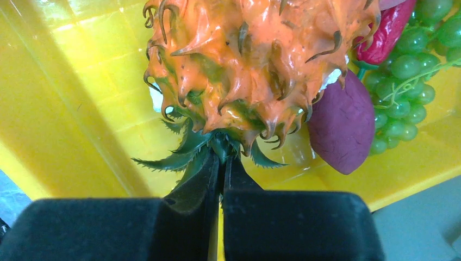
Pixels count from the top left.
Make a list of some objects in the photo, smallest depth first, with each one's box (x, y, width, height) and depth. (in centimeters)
1. red chili pepper: [357, 0, 60, 65]; 15.9 cm
2. green grape bunch: [364, 0, 97, 154]; 16.4 cm
3. yellow plastic bin: [0, 0, 461, 210]; 16.4 cm
4. purple toy sweet potato: [308, 70, 67, 105]; 17.0 cm

